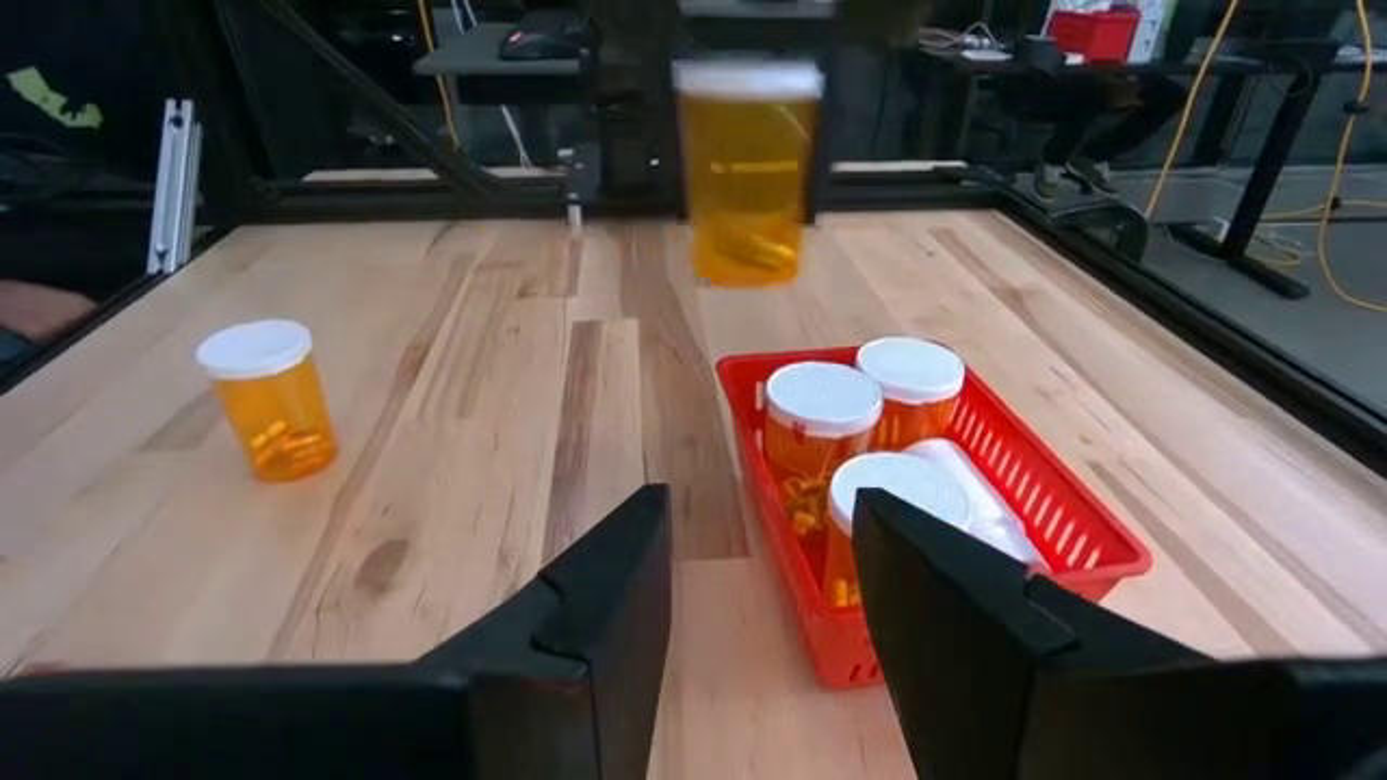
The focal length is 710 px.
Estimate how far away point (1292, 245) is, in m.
2.923
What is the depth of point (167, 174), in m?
0.561
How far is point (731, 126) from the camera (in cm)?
20.5
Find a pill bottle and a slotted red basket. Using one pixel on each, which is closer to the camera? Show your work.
Pill bottle: at (256, 354), depth ≈ 30.8 cm
Slotted red basket: at (1091, 549), depth ≈ 23.6 cm
Comparison: 23.6 < 30.8
Closer to the camera: slotted red basket
